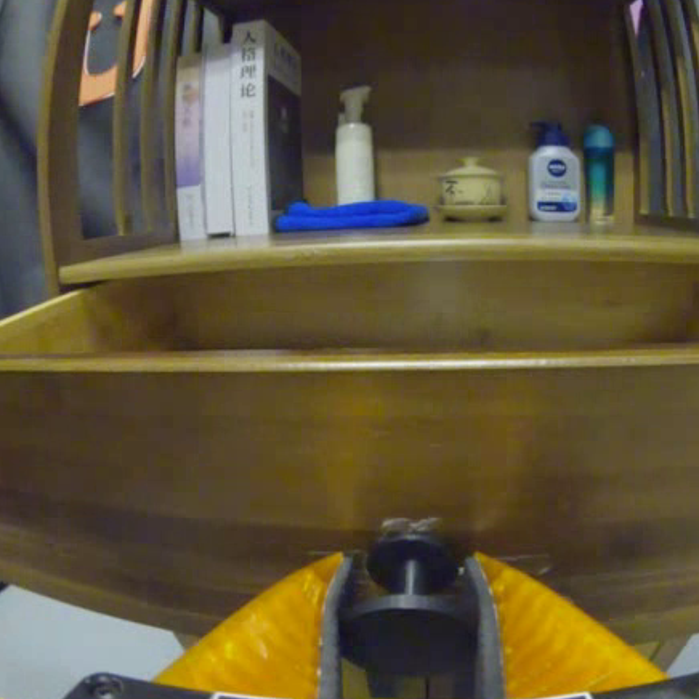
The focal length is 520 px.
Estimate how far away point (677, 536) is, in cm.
14.2
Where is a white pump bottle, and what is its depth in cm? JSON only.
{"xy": [356, 145], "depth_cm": 54.4}
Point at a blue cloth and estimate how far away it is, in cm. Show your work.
Location: (350, 214)
Opposite edges: (275, 218), (428, 211)
Apparent span = √((428 - 275)² + (218 - 211)²) = 153 px
True span ≈ 15.2 cm
Depth = focal length · true span / apparent span = 520 · 15.2 / 153 = 51.7 cm
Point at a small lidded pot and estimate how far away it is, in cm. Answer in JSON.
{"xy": [470, 189], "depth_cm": 52.9}
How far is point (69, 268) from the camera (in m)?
0.30
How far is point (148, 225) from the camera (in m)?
0.43
